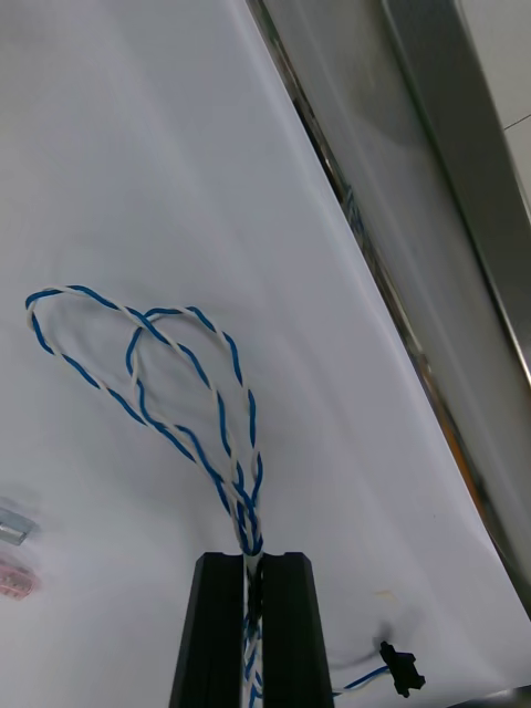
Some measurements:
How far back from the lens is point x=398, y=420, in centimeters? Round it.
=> 12 cm
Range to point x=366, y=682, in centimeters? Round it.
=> 14 cm
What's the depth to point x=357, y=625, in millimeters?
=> 136 mm
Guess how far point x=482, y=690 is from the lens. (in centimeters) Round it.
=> 15 cm
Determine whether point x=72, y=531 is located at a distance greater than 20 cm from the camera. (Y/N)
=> N
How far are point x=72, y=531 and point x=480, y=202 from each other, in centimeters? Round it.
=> 13 cm
